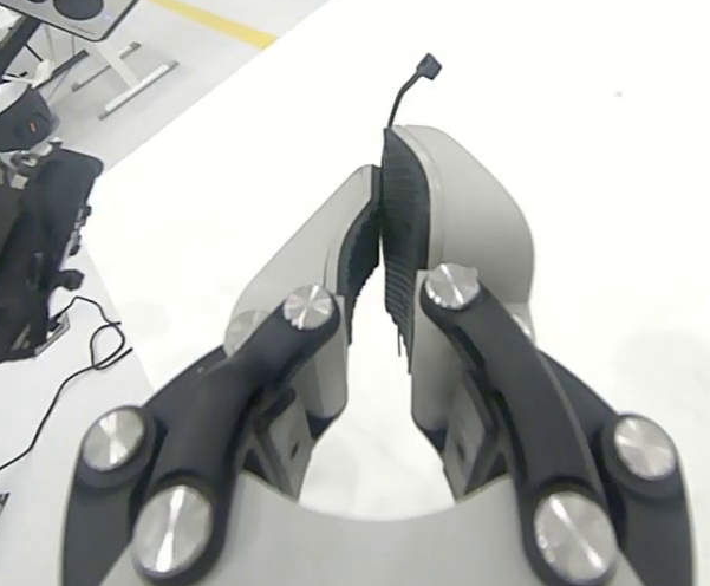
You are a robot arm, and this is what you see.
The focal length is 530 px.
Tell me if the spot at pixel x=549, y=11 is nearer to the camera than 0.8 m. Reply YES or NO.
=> YES.
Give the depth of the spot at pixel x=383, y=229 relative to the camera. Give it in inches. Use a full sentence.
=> From where the picture was taken, the spot at pixel x=383, y=229 is about 4.7 in away.
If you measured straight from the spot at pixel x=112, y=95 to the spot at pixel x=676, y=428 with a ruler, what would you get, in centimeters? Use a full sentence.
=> As the crow flies, the spot at pixel x=112, y=95 to the spot at pixel x=676, y=428 is 309.9 cm.
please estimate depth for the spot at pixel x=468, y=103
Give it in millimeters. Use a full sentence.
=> The estimated depth of the spot at pixel x=468, y=103 from the camera is 464 mm.
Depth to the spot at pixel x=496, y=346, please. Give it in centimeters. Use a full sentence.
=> The range from the camera to the spot at pixel x=496, y=346 is 8.0 cm.
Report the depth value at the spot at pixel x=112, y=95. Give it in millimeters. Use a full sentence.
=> The distance from the camera to the spot at pixel x=112, y=95 is 2741 mm.
